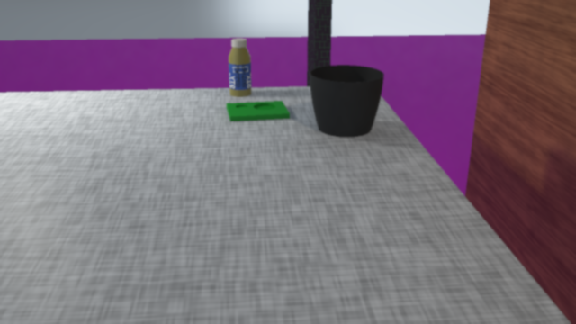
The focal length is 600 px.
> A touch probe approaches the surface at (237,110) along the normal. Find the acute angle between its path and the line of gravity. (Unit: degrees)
3
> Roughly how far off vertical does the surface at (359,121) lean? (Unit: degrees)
13
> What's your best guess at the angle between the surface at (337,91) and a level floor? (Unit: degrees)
86
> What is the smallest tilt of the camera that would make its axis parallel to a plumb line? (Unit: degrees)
68
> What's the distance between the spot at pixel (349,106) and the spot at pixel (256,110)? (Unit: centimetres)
21
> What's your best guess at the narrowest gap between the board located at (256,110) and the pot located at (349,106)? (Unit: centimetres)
6
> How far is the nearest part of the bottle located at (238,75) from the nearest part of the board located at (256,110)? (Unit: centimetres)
7
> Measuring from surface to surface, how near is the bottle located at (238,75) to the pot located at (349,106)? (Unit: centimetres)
21
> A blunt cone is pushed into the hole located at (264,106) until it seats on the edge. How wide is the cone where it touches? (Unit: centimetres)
4
